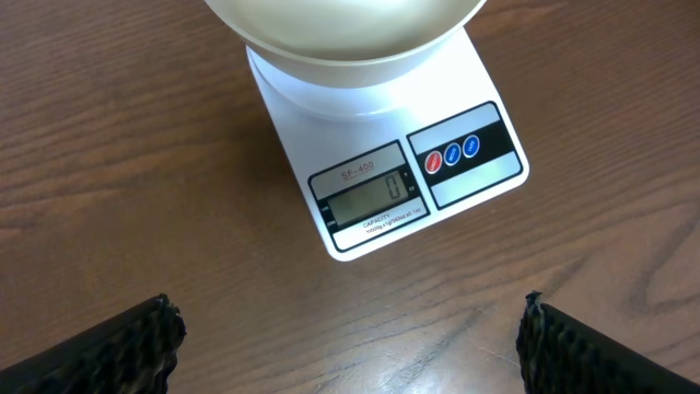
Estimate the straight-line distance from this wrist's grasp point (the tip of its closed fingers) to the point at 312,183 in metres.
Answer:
0.150

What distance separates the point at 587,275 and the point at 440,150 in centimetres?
13.7

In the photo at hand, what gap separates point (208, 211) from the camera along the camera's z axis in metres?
0.253

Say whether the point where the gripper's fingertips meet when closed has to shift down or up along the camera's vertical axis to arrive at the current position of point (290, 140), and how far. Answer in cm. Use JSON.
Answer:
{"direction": "up", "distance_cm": 7.2}

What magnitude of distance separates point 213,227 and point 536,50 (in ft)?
0.911

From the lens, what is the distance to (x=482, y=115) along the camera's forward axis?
0.801ft

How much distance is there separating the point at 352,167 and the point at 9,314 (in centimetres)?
25.4

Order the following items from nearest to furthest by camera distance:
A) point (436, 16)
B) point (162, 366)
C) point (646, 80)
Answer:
point (162, 366) → point (436, 16) → point (646, 80)

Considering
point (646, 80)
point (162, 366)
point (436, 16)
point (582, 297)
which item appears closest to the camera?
point (162, 366)

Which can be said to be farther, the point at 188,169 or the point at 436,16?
the point at 188,169

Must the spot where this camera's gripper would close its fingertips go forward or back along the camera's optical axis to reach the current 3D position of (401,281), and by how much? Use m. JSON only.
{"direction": "forward", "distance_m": 0.151}

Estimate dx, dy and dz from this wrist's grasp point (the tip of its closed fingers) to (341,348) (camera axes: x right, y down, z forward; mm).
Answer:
(-7, 68, 144)

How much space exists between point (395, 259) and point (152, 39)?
0.250 metres

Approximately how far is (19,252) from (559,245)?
38.1 cm

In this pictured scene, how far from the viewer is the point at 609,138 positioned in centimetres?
26.4

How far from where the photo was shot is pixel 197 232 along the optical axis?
25.0 centimetres

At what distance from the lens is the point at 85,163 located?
0.257 meters

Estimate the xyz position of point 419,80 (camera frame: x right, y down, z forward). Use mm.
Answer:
(45, -79, 241)

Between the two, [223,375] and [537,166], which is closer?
[223,375]

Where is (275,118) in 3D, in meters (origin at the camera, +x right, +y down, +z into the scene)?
(-0.053, -0.053, 0.241)

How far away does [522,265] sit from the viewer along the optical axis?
249mm

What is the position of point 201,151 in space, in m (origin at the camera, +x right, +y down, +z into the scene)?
(-0.111, -0.033, 0.260)

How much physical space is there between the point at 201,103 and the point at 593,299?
0.315 m

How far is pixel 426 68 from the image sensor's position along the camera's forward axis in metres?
0.243

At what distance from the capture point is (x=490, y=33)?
0.908 feet

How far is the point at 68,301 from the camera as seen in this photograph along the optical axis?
0.242 m
